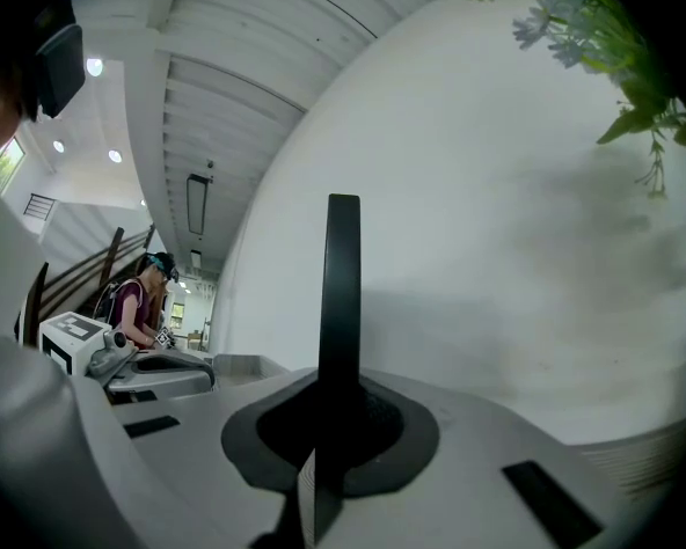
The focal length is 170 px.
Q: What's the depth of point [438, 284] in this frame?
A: 16.7 centimetres.
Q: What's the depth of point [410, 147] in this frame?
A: 23.5 centimetres.
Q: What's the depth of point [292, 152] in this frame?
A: 88.7 centimetres.
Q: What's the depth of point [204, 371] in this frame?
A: 12.4 centimetres.
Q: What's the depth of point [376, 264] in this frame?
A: 23.6 centimetres.
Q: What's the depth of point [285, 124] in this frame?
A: 121.4 centimetres.
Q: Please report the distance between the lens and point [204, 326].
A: 425.9 centimetres.
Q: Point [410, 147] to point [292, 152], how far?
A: 92.5 centimetres.
